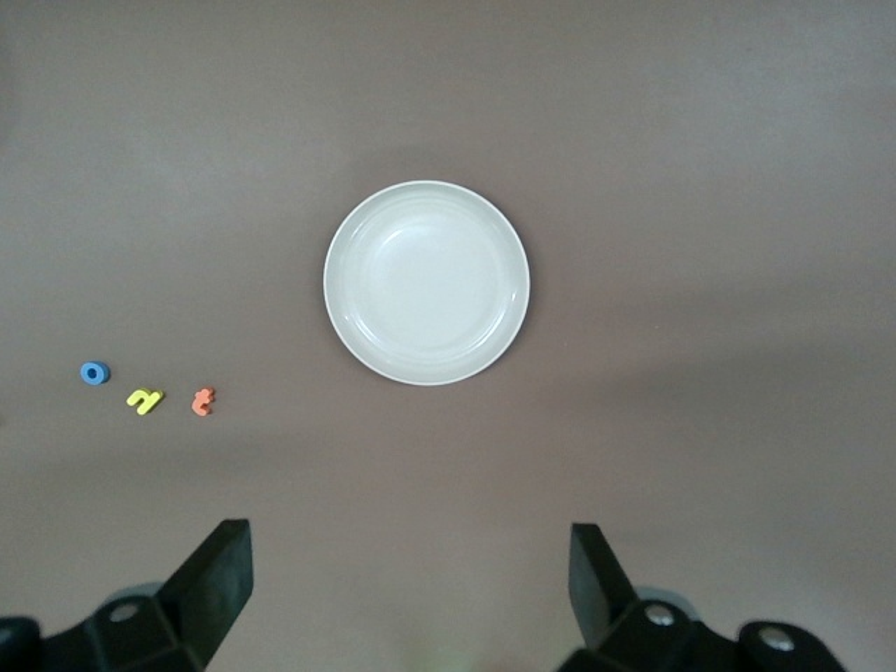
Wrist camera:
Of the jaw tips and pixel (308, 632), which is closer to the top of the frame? The jaw tips are closer to the top edge than pixel (308, 632).
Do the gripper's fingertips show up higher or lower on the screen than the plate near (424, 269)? The gripper's fingertips are lower in the camera image.
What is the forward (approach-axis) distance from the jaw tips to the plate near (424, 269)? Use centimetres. Around 38.5 centimetres forward.
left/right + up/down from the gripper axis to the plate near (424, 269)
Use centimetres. It's 1.2 centimetres left and 8.4 centimetres up in the gripper's frame.
